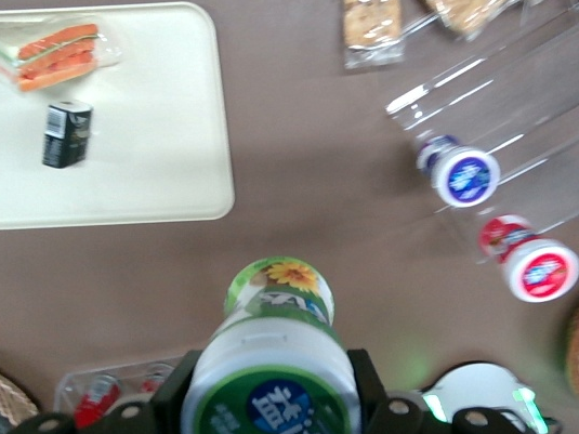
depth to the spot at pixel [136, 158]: 55.2 centimeters
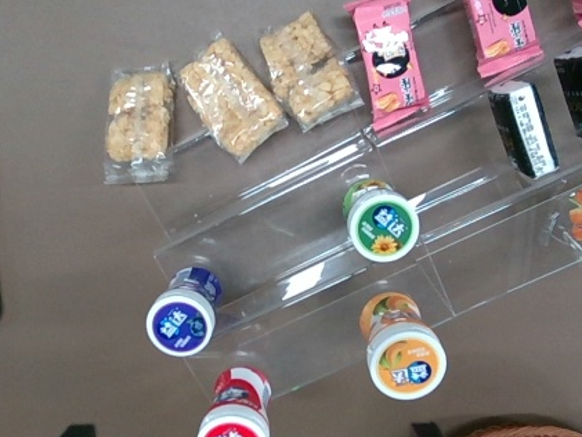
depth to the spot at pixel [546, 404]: 62.9 centimeters
